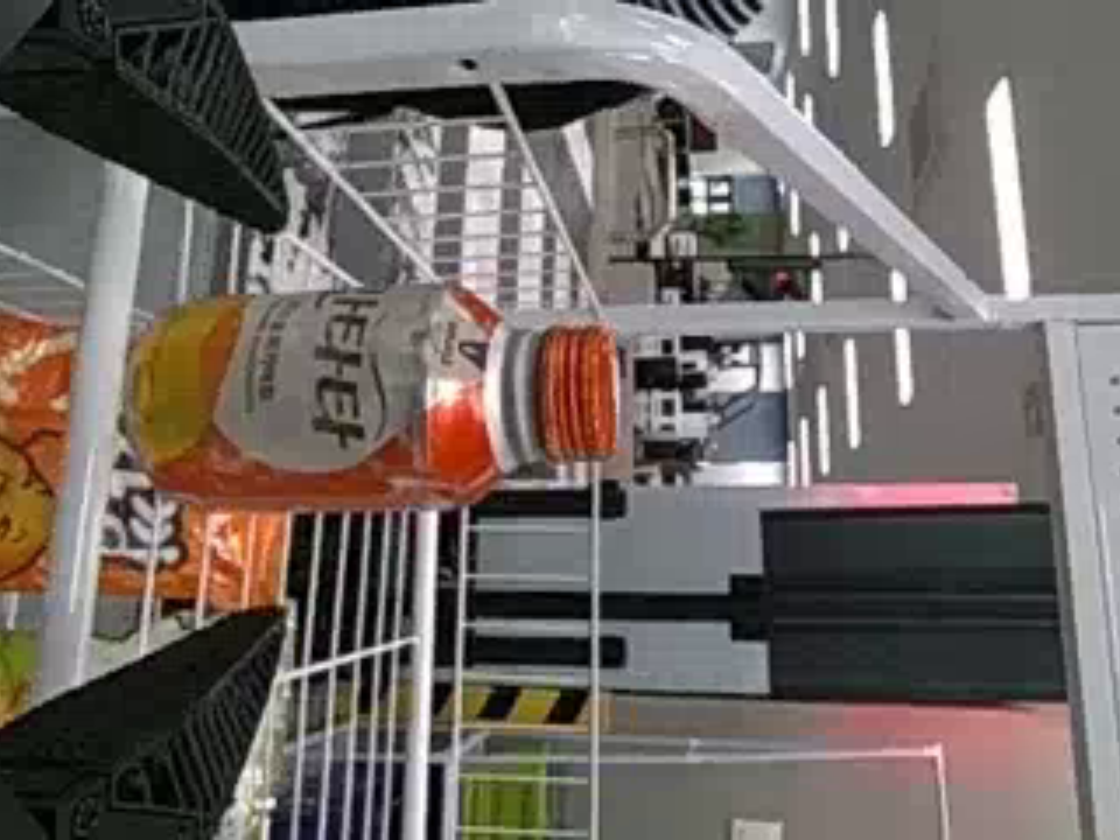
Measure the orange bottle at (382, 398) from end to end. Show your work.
True span ≈ 12.9 cm
Opposite edges: (130, 413), (619, 385)
Apparent span = √((619 − 130)² + (413 − 385)²) = 490 px
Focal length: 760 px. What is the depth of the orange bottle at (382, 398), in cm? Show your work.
Depth = focal length × true span / apparent span = 760 × 12.9 / 490 = 20.0 cm
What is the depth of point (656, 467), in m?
7.937
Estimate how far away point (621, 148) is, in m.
7.548
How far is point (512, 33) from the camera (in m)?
0.194
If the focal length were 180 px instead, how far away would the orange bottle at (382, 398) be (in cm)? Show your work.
Depth = focal length × true span / apparent span = 180 × 12.9 / 490 = 4.7 cm
